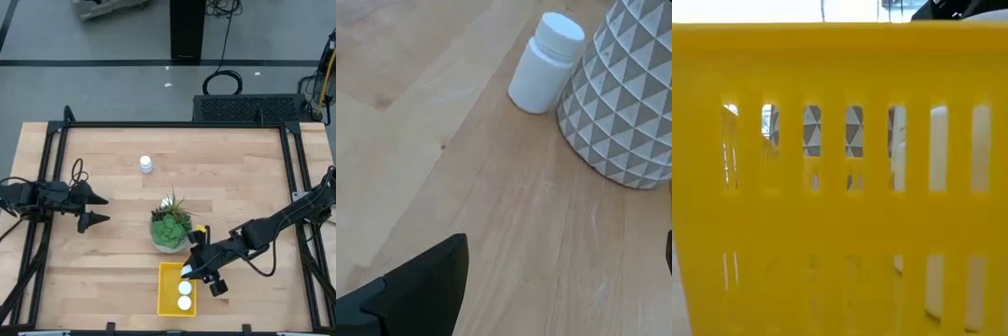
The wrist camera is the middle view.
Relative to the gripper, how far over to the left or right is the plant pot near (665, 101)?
7.4cm right

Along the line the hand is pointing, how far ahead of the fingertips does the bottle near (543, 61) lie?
~16.2cm

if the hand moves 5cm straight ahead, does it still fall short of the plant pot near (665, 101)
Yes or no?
Yes

